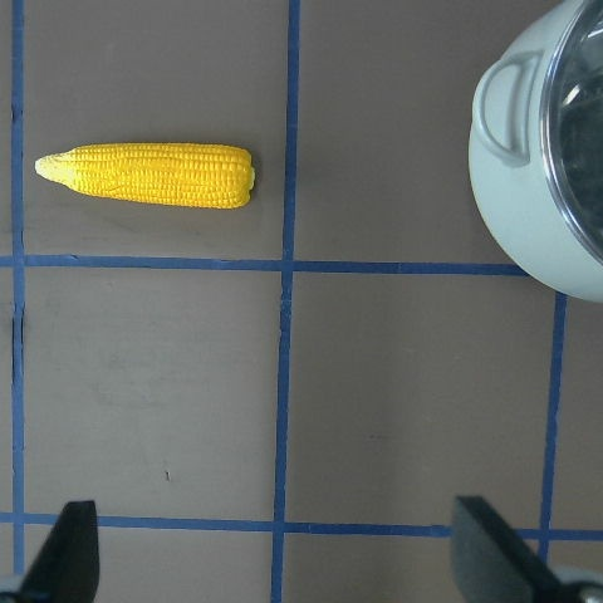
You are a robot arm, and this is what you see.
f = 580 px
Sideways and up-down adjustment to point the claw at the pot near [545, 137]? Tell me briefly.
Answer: Roughly 19 cm right and 14 cm up.
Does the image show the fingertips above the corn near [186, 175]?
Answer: No.
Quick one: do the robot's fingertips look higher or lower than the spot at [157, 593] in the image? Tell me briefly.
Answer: In the image, the robot's fingertips appear higher than the spot at [157, 593].
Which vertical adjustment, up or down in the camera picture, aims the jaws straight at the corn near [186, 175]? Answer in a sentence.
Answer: It's up.
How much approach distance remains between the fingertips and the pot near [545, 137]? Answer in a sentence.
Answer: That'd be 22 cm.
